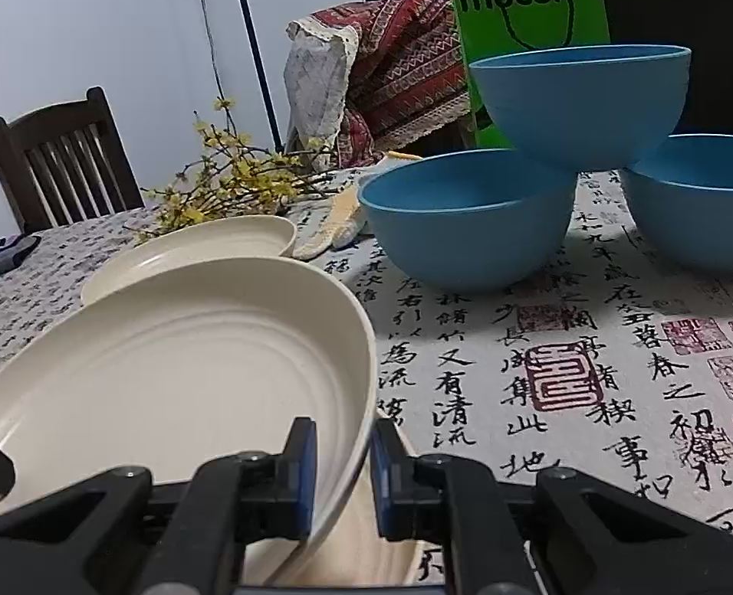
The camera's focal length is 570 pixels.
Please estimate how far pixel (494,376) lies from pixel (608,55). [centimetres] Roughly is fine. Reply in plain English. The vector from pixel (494,376) to pixel (608,55) has a length of 28 cm.
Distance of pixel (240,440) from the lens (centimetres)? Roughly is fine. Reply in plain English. The distance between the lens and pixel (240,440) is 17 cm.
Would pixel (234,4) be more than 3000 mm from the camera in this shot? no
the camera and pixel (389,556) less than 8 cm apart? no
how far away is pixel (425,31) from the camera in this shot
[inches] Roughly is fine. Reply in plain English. The range from the camera to pixel (425,31) is 44 in.
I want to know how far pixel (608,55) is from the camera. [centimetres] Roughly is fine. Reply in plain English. Pixel (608,55) has a depth from the camera of 39 cm.
